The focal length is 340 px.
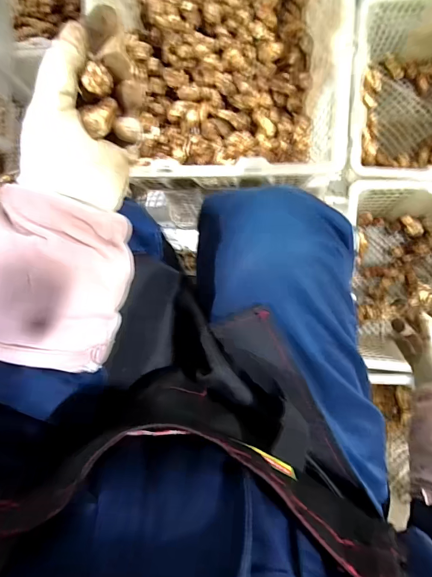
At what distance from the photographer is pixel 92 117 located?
0.784ft

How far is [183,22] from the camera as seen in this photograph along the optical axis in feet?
1.683

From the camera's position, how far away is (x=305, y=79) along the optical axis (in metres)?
0.584

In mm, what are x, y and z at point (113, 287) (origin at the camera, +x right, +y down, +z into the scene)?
(-81, -1, 265)

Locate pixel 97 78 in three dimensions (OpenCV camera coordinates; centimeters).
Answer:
(-8.2, -14.5, 23.2)

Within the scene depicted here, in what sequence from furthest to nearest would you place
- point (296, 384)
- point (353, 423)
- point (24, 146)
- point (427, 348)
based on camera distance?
point (427, 348), point (353, 423), point (296, 384), point (24, 146)

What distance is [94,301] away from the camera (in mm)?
254

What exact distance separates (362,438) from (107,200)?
0.322m

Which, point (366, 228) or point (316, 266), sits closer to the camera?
point (316, 266)

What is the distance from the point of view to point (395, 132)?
768 mm

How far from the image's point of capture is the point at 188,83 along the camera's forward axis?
1.856 feet

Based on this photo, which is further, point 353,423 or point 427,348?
point 427,348

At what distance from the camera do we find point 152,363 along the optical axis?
1.200 feet

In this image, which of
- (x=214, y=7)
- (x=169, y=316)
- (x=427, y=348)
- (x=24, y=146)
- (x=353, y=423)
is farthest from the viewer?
(x=214, y=7)

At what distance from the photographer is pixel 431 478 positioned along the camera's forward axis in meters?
0.359

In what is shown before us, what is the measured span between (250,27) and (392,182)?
0.370m

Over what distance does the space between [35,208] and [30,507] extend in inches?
7.04

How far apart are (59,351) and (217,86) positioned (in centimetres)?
48.4

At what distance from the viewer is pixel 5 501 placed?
0.168 metres

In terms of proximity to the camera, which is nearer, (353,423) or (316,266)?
(316,266)

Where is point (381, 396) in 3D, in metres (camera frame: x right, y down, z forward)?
(0.363, 0.237, 0.736)

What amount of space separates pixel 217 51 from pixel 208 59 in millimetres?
19

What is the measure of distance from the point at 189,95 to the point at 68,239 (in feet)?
1.380
